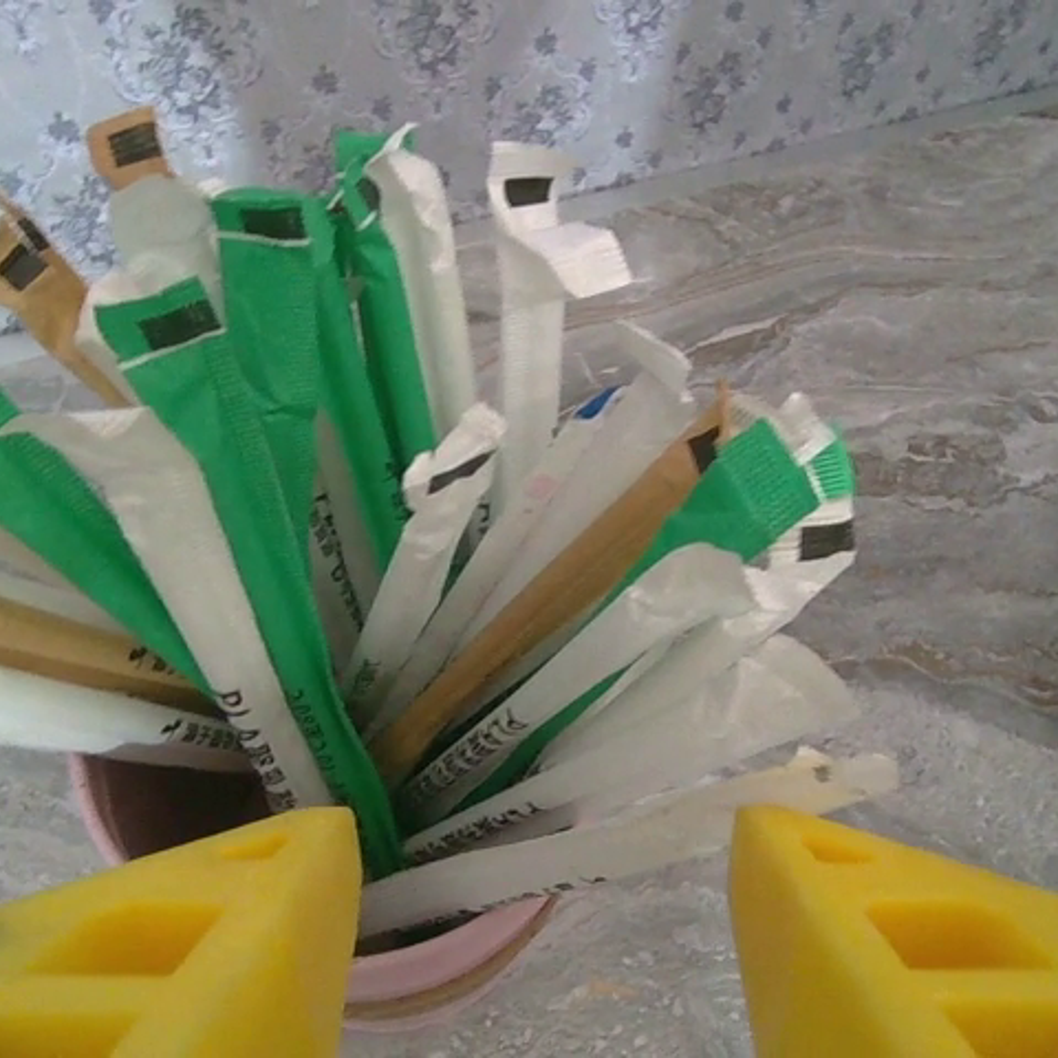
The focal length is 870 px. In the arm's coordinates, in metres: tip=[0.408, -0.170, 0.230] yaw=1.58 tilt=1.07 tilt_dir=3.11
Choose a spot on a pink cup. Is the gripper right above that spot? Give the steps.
Pink cup: pixel (139, 810)
Going straight down, the gripper lands at: (495, 1046)
Error right in the image ≈ -0.072 m
Error up in the image ≈ 0.026 m
Image right, in the arm's axes = (cos(yaw), sin(yaw)) = (cos(1.58), sin(1.58)) = (-0.009, 1.000)
Image up, in the arm's axes = (-sin(yaw), cos(yaw)) = (-1.000, -0.009)
Move = error right × image right + error up × image up = -0.072 × (-0.009, 1.000) + 0.026 × (-1.000, -0.009) = (-0.025, -0.072) m
Target = tip + move = (0.408, -0.170) + (-0.025, -0.072) = (0.383, -0.242) m
Distance to move = √((-0.025)² + (-0.072)²) = 0.076 m
Lined up (within 0.02 m)? 0.076 ≥ 0.02, so no
